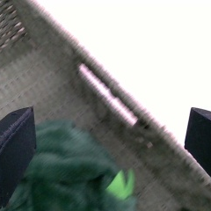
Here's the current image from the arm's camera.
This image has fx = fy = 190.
Question: Find the distance between the surface at [200, 51] and the camera. (Unit: m)
Answer: Around 0.315 metres.

Question: So which is further, the surface at [81, 181] or the surface at [172, 81]?
Answer: The surface at [172, 81].

Question: Find the difference in distance from the camera, the surface at [109, 26] versus the surface at [131, 137]. (Unit: m)
Answer: Around 0.116 metres.

Question: Distance between the surface at [172, 81] and the surface at [81, 181] please
(Unit: m)
Answer: Around 0.206 metres.

Question: So how far is the surface at [200, 51] from the surface at [168, 78]? (Unit: m)
Answer: Around 0.078 metres.

Question: How far is the surface at [184, 74] away from the surface at [109, 26]? (Unit: m)
Answer: Around 0.147 metres.

